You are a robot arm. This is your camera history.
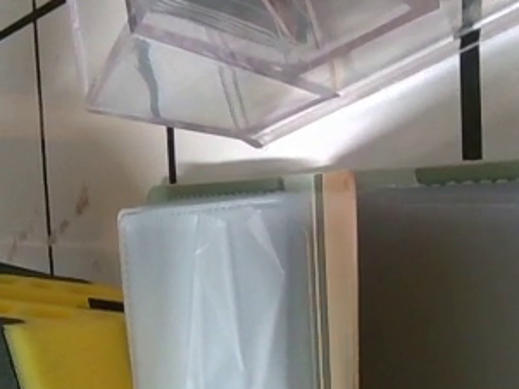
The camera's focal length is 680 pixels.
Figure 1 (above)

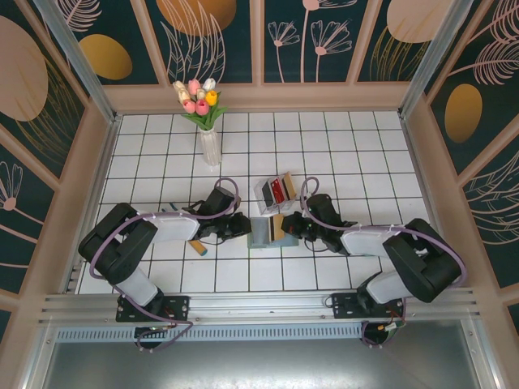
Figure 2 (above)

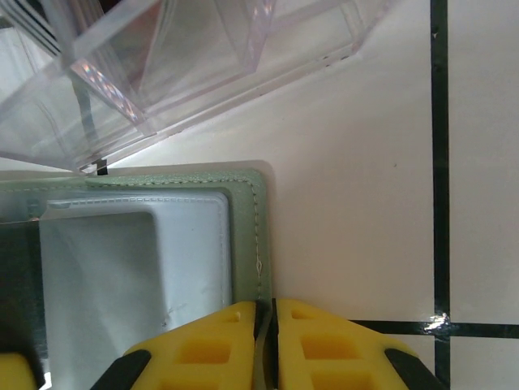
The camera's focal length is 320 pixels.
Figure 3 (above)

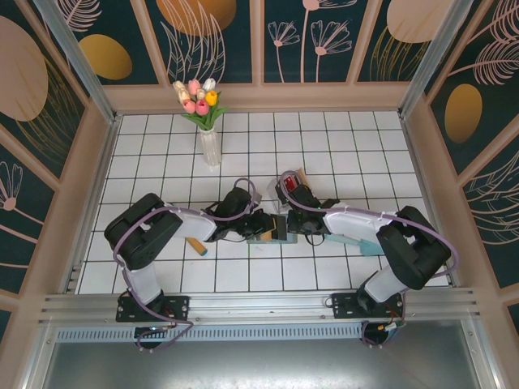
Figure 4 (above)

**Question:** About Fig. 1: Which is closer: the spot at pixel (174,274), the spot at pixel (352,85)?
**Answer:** spot at pixel (352,85)

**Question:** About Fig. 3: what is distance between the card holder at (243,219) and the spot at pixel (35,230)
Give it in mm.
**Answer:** 69

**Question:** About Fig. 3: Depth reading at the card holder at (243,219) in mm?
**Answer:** 92

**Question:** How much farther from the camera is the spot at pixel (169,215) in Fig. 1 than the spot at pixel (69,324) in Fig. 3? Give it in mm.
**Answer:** 53

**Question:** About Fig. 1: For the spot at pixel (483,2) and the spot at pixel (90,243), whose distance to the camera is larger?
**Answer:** spot at pixel (90,243)

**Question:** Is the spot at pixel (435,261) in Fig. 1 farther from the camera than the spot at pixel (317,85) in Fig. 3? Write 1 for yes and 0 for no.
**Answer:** 1

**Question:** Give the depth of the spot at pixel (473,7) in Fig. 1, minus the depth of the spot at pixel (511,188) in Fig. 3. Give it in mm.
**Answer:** 25

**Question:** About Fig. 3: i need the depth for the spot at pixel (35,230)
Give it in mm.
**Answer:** 103

